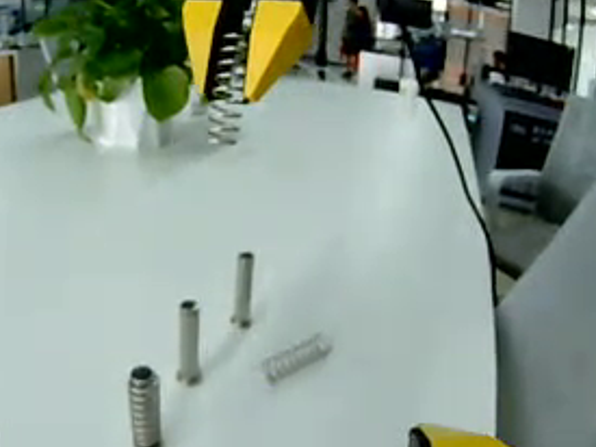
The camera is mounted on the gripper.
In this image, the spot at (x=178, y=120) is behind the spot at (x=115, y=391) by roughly 70 centimeters.
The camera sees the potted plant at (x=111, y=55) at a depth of 61 centimeters.
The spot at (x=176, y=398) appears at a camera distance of 26 centimeters.
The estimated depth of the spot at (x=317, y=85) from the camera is 172 centimeters.
